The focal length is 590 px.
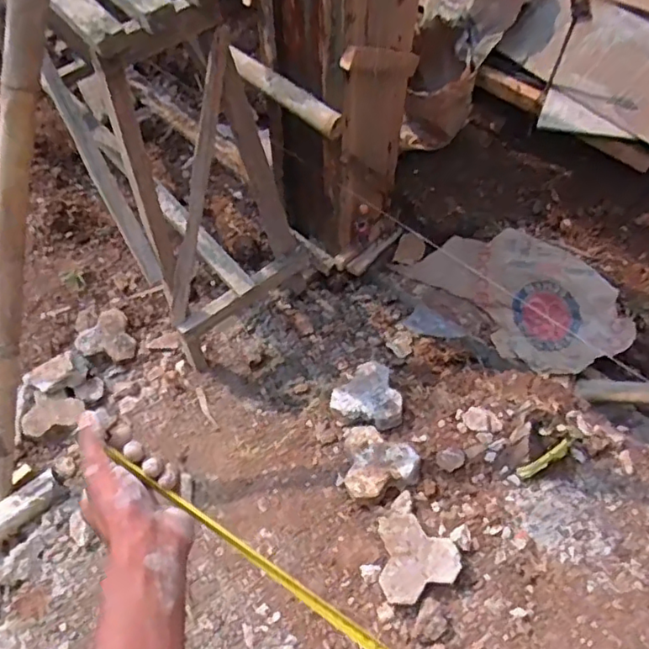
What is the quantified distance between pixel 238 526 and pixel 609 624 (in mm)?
871

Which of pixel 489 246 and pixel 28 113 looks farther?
pixel 489 246

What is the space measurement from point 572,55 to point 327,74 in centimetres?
77.1

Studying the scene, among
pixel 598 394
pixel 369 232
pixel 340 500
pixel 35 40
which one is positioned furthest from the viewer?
pixel 369 232

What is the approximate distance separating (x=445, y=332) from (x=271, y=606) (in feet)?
3.498

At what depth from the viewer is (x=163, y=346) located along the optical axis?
2044 mm

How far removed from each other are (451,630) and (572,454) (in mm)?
518

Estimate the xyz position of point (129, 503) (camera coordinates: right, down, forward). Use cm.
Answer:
(-14.4, 13.3, 44.1)

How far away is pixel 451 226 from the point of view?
6.843 feet

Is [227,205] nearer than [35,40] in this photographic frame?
No

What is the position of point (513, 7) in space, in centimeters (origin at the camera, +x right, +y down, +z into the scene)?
(59.7, -100.4, 188.2)

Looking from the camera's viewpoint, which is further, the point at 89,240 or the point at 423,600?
the point at 89,240

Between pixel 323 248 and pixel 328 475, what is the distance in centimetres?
89.2

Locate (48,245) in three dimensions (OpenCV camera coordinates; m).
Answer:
(-0.988, -0.281, 2.127)

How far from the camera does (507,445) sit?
1.480 metres

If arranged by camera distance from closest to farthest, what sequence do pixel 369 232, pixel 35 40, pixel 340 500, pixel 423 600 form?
pixel 35 40, pixel 423 600, pixel 340 500, pixel 369 232

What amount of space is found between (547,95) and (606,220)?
42.6 cm

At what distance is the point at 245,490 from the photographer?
156.1cm

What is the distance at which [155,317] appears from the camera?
209.4 cm

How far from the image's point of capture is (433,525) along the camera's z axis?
142.7cm

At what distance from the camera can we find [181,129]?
8.690 ft

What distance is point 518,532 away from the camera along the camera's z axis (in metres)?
1.394

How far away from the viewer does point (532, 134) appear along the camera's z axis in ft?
6.470
